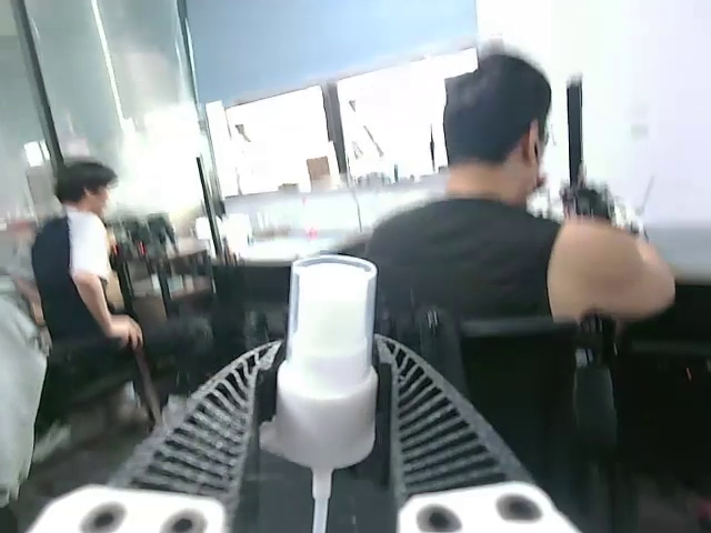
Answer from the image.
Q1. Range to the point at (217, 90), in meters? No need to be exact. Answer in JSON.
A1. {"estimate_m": 3.0}

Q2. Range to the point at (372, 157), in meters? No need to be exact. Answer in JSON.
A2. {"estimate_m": 2.6}

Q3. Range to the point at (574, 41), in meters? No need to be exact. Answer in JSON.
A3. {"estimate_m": 2.0}

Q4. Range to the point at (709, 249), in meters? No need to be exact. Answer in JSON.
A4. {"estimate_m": 1.2}

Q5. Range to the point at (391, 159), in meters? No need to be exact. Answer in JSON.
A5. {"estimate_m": 2.6}

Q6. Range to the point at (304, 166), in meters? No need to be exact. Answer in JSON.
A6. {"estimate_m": 2.8}

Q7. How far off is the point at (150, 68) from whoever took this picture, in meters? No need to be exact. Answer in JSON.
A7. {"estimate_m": 2.9}

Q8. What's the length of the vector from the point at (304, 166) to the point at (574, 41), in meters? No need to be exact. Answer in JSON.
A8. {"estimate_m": 1.5}

